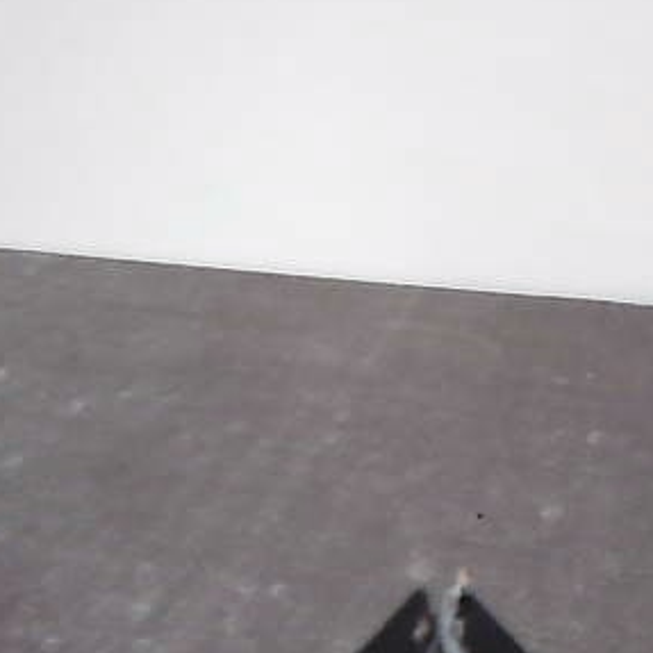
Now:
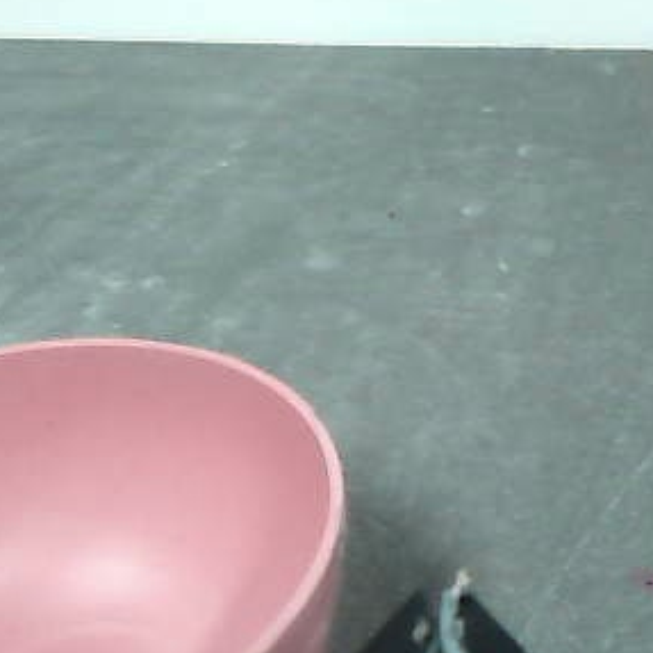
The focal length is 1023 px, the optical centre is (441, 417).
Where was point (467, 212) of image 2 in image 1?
[546, 516]
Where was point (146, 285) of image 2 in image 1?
[273, 593]
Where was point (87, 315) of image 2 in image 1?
[226, 627]
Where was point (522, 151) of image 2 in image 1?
[592, 438]
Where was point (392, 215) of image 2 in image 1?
[480, 515]
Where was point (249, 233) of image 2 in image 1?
[357, 531]
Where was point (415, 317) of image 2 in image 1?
hidden
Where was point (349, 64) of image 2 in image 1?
[435, 314]
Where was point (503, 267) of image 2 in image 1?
[579, 589]
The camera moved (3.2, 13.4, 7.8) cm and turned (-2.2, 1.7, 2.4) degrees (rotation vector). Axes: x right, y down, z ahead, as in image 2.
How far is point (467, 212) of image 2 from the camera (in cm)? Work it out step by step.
In image 1: (546, 516)
Lens distortion: small
With the camera's turn undone = (546, 516) rotated by (2.2, -1.7, -2.4) degrees = (518, 472)
Disparity in y = 472 - 212 = 260 px
Pixels from centre = 472 - 417 = 55 px
Depth = (focal length * move down - pixels from centre * move ahead) / disparity = (1023 * 13.4 - 55 * 7.8) / 260 = (13708.2 - 429) / 260 = 13279.2 / 260 = 51.1 cm
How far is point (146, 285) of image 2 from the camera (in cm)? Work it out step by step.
In image 1: (273, 593)
Lens distortion: small
With the camera's turn undone = (273, 593) rotated by (2.2, -1.7, -2.4) degrees = (249, 561)
Disparity in y = 561 - 285 = 276 px
Pixels from centre = 561 - 417 = 144 px
Depth = (focal length * move down - pixels from centre * move ahead) / disparity = (1023 * 13.4 - 144 * 7.8) / 276 = (13708.2 - 1123.2) / 276 = 12585 / 276 = 45.6 cm
